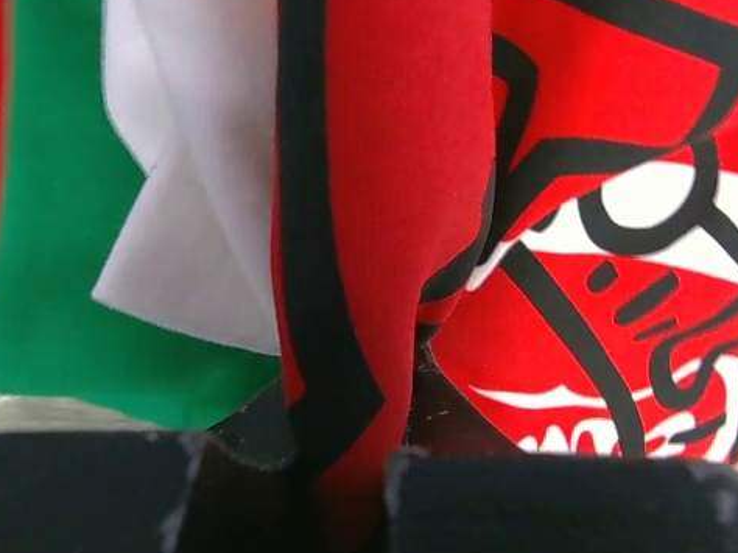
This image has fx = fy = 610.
> Can you estimate how far pixel [701, 298] is from pixel [660, 374] in centimeters? Tell me briefly.
It's about 2.6 centimeters.
> pixel [709, 407] vs pixel [44, 211], which is further away
Tell me briefly.
My answer is pixel [709, 407].
> Estimate the true distance between pixel [709, 407] and pixel [41, 408]. (Unit: centimeters) Tell me briefly.
I'd say 24.3 centimeters.
> Compute the depth of pixel [2, 262] in camera coordinates. (Unit: centimeters) Tell me briefly.
It's 16.2 centimeters away.
> Pixel [41, 408] or pixel [701, 298]: which one is nearer the camera? Tell me briefly.
Closer: pixel [701, 298]
